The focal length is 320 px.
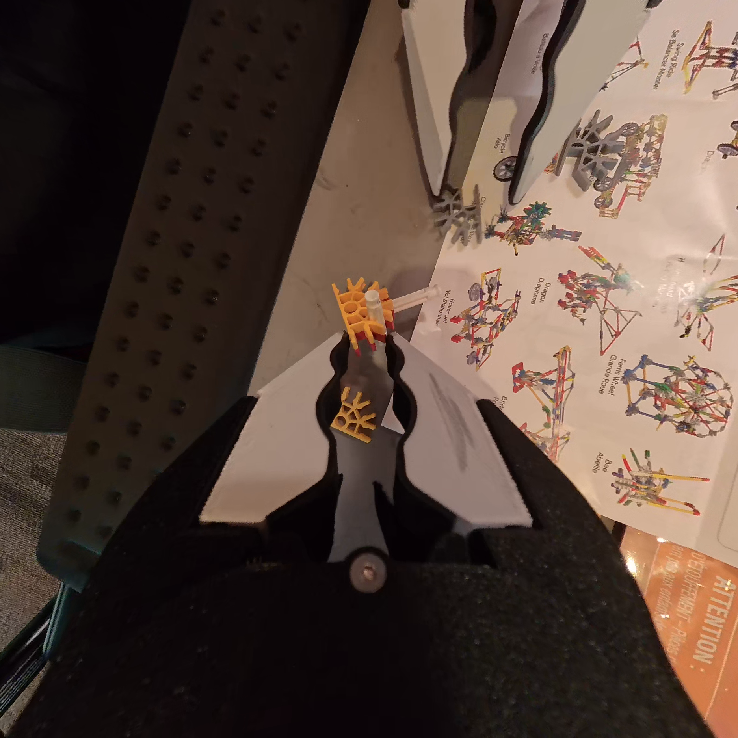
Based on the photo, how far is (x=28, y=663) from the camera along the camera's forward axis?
236 millimetres

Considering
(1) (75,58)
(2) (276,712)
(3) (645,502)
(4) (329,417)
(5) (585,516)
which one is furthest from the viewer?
(1) (75,58)

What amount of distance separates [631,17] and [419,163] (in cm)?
9.6

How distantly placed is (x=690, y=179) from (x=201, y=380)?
0.856ft

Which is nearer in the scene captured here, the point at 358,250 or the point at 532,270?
the point at 532,270

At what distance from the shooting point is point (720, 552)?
0.129 meters

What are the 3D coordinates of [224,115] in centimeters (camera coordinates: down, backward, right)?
(-14.3, -18.0, -8.1)

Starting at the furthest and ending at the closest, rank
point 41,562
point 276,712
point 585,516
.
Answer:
1. point 41,562
2. point 585,516
3. point 276,712

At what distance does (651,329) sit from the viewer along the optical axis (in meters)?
0.144

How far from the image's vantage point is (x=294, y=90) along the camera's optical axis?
0.575 ft

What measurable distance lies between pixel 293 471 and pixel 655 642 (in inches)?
2.69

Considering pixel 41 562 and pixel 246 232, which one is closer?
pixel 246 232

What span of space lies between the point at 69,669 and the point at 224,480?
0.108ft

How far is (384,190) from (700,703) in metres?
0.277

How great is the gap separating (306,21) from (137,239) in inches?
6.02

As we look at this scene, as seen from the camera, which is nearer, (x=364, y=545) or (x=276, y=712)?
(x=276, y=712)

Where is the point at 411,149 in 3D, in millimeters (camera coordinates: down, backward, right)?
(-124, -181, 24)

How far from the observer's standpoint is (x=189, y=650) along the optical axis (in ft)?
0.141

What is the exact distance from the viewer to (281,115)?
176 millimetres

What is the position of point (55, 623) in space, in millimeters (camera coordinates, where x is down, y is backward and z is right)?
(176, -220, -216)

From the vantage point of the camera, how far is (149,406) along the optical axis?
184 mm

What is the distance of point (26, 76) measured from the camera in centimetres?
16.0

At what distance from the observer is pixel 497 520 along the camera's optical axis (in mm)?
63
